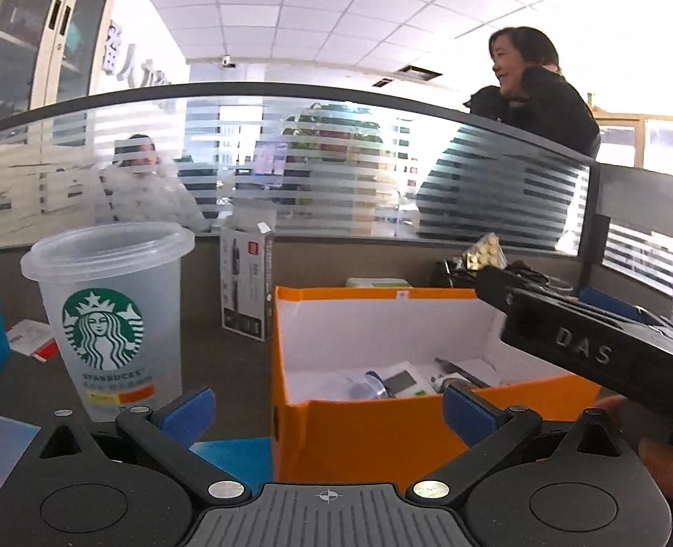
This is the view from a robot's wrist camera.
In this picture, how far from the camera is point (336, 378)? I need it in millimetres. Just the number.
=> 384
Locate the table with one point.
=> (231, 367)
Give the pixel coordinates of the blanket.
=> not visible
